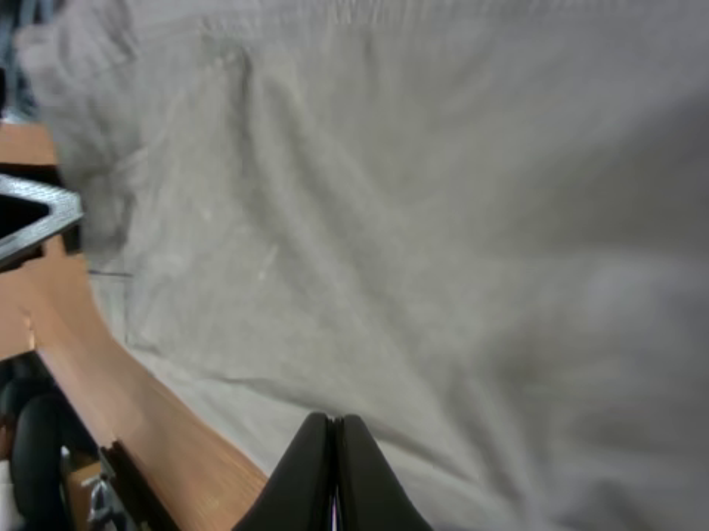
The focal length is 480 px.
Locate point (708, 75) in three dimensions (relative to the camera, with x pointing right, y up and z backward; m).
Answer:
(0.079, 0.042, -0.110)

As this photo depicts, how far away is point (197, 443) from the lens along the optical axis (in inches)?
13.83

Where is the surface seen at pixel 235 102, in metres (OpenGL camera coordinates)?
(-0.059, 0.081, -0.235)

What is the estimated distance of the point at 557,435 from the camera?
149 mm

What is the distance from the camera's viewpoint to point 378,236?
0.19 m

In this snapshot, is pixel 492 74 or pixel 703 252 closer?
pixel 703 252

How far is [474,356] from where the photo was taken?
0.543 feet

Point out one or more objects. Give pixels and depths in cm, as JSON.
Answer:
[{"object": "grey cloth", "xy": [457, 221], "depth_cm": 16.2}]

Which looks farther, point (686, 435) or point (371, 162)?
point (371, 162)

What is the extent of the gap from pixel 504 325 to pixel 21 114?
508mm

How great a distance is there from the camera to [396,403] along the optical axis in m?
0.17

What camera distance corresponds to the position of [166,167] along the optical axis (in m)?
0.29

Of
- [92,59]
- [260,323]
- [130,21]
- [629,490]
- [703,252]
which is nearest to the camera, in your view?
[703,252]

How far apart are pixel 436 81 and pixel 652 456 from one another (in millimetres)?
126

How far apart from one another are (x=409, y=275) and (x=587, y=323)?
63 millimetres

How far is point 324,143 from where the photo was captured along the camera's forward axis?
0.654 feet

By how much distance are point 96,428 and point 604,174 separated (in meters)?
0.62

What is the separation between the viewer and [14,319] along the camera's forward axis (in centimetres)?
80.5
